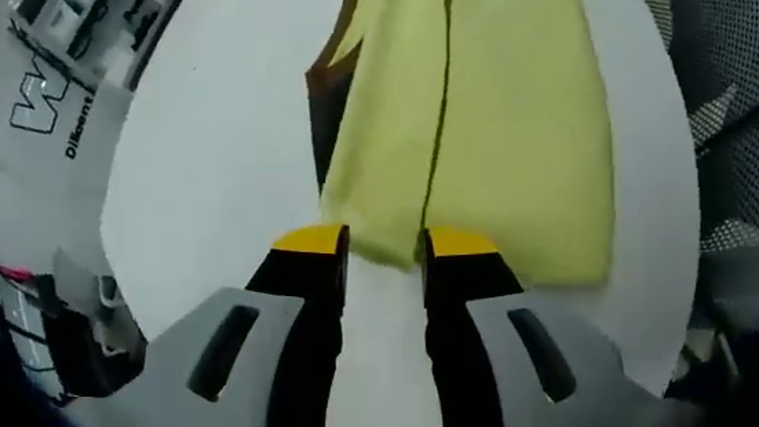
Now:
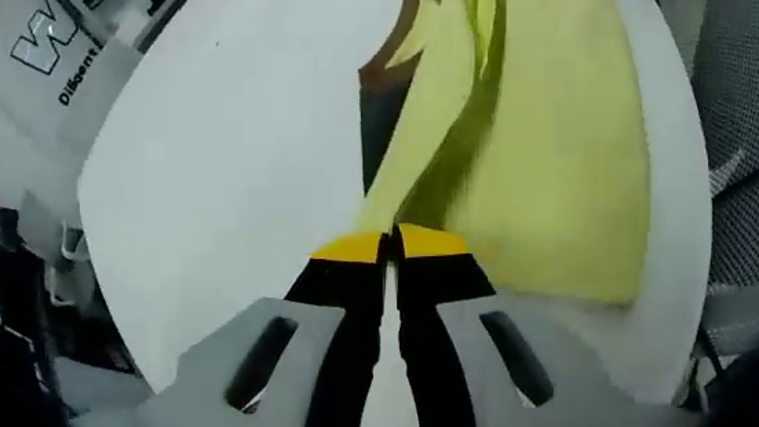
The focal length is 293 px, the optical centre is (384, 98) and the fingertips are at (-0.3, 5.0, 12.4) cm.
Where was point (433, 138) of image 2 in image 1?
[383, 128]
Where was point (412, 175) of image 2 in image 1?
[364, 167]
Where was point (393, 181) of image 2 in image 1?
[345, 174]
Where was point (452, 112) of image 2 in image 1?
[405, 99]
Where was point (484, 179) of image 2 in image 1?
[440, 163]
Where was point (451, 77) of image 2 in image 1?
[398, 63]
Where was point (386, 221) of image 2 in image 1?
[345, 213]
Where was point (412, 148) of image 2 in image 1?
[359, 142]
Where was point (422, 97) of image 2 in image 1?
[364, 89]
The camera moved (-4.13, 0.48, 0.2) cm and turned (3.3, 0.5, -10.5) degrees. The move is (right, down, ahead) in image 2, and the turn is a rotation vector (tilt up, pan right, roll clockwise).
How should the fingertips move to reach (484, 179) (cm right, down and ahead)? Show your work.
Same point in image 1: (440, 163)
Lens distortion: too large to triangulate
Depth by eye ≈ 15.0 cm
Right of the camera ≈ 5.5 cm
Down from the camera ≈ 4.5 cm
From the fingertips = (right, down, depth) − fingertips = (5.5, 4.5, 15.0) − (-0.3, 5.0, 12.4) = (5.8, -0.5, 2.6) cm
Between the fingers? no
